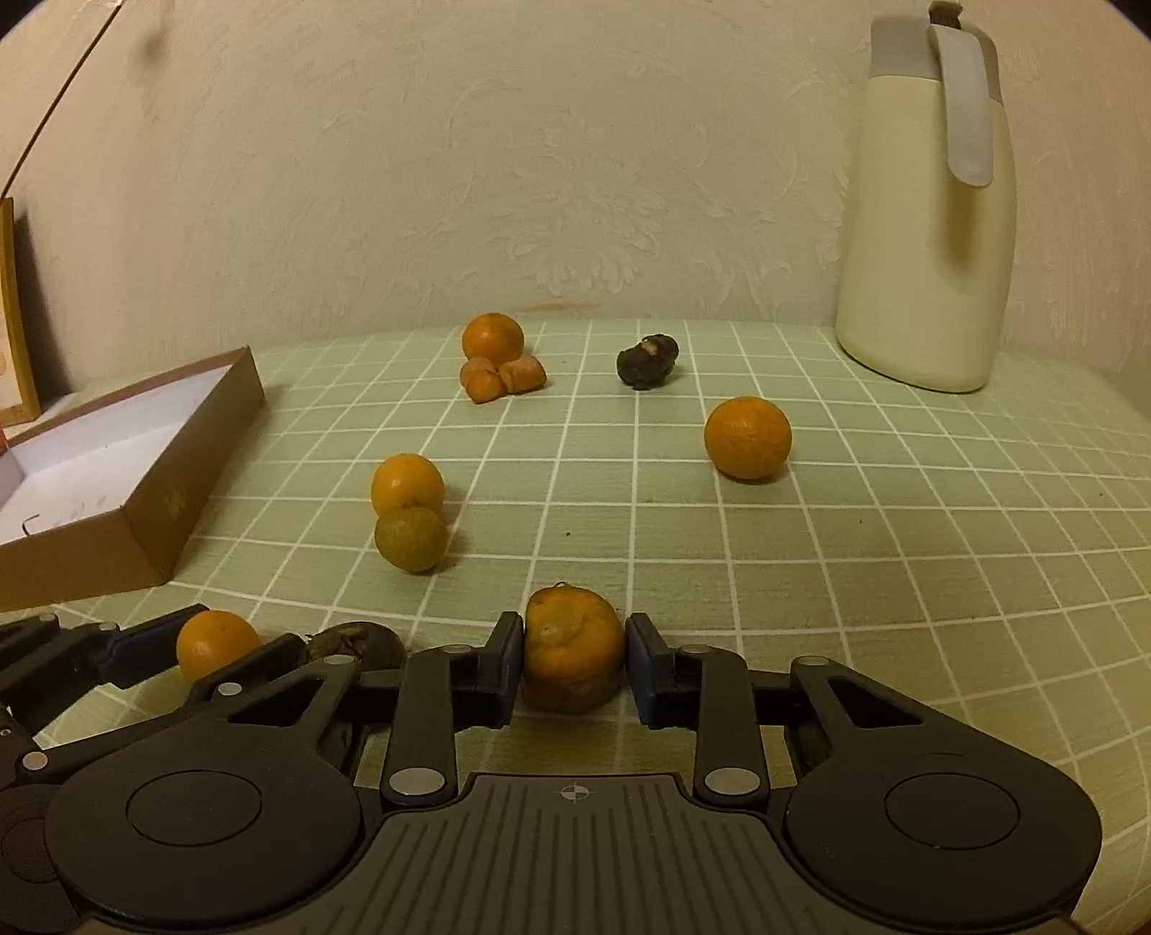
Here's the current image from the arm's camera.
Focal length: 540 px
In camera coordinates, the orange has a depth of 21 centimetres.
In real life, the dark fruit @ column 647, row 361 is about 4 centimetres long.
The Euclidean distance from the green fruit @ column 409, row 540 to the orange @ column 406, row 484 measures 3 centimetres.
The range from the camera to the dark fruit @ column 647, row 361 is 31 centimetres.
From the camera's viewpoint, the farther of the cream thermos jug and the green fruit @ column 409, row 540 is the cream thermos jug.
